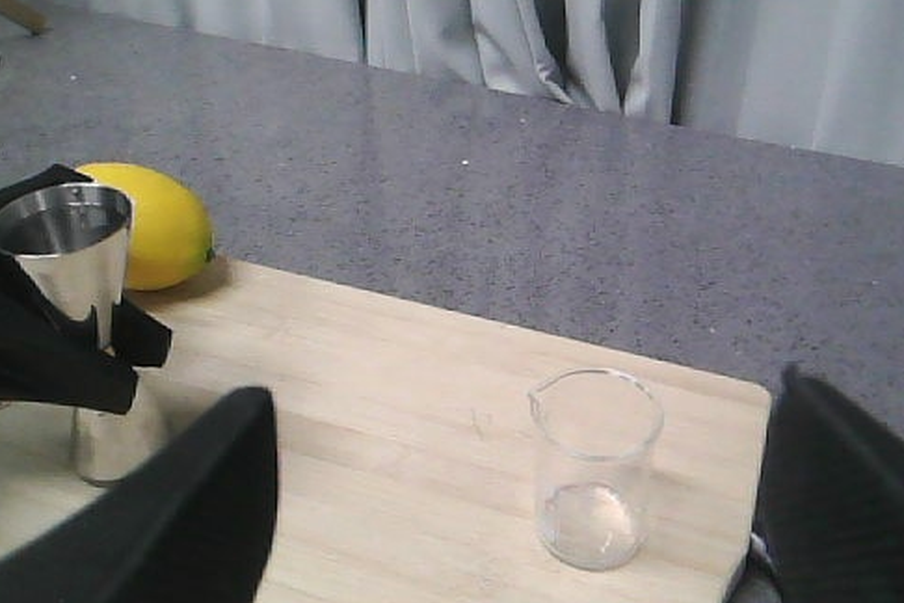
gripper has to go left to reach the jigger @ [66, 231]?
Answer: yes
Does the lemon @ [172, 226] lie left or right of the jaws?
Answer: left
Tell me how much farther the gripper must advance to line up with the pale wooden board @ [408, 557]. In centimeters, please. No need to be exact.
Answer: about 18 centimeters
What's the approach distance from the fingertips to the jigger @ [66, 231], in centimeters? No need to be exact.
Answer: about 22 centimeters
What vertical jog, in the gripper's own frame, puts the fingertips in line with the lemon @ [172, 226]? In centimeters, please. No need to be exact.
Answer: down: 10 centimeters
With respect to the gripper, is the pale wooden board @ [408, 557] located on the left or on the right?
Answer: left
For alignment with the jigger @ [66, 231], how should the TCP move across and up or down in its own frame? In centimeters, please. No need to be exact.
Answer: left: 17 centimeters; down: 6 centimeters
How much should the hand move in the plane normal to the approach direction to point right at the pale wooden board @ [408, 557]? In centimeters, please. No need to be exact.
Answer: left: 5 centimeters; down: 18 centimeters
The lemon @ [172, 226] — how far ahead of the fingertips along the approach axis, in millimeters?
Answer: about 328 millimeters
